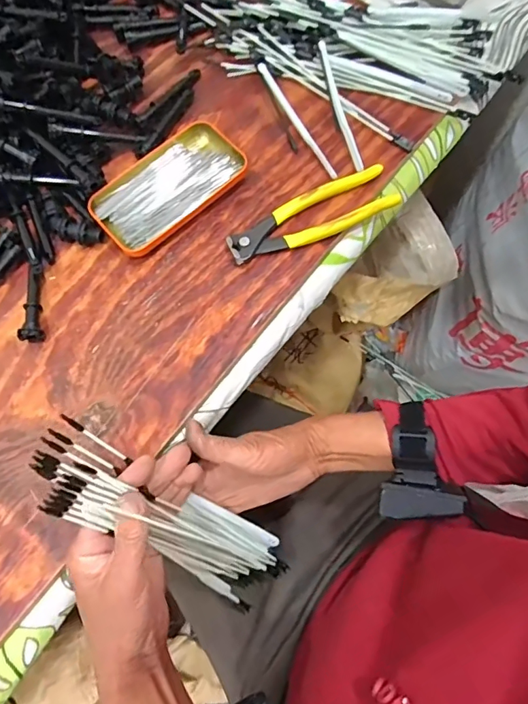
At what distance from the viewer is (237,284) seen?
43.0cm

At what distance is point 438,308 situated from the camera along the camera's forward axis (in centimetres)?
80.3

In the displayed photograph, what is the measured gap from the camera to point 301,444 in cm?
41.2

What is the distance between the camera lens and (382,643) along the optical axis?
314mm

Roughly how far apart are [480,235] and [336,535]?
0.49 m

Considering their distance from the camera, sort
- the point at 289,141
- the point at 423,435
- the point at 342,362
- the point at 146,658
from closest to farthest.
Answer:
the point at 146,658 < the point at 423,435 < the point at 289,141 < the point at 342,362

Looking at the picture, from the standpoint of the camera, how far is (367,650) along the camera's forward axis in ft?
1.06

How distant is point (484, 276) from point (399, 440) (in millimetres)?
388

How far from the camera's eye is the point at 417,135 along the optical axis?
1.560 feet

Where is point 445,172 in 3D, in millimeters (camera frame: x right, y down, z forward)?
(321, -318, 835)

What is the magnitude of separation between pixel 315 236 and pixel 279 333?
3.75 inches

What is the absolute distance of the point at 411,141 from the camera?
462 mm

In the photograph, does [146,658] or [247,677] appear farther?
[247,677]

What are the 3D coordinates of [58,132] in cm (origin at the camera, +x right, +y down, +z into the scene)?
(-18.9, -20.1, 43.2)

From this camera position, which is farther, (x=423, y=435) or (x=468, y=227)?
(x=468, y=227)

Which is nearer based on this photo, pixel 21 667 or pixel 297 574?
pixel 21 667

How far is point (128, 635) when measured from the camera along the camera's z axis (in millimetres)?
317

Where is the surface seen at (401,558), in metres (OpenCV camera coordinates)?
(0.116, 0.174, 0.396)

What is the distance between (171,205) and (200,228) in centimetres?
3.7

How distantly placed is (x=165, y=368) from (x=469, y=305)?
1.719 ft

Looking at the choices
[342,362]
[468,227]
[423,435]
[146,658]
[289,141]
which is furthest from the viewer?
[342,362]

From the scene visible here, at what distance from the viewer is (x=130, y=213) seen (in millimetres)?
446

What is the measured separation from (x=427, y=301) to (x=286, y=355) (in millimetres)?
276
